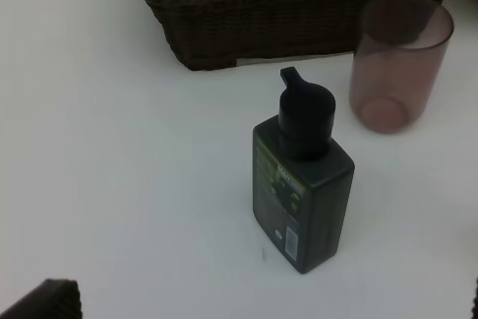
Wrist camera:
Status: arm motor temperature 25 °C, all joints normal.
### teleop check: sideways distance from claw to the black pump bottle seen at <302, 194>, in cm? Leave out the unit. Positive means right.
+2.2

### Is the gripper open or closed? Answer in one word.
Open

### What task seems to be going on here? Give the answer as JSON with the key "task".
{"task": "reaching for the black pump bottle, likely to pick it up"}

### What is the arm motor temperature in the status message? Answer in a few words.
25 °C

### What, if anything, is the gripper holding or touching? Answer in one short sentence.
The gripper isn't holding or touching anything.

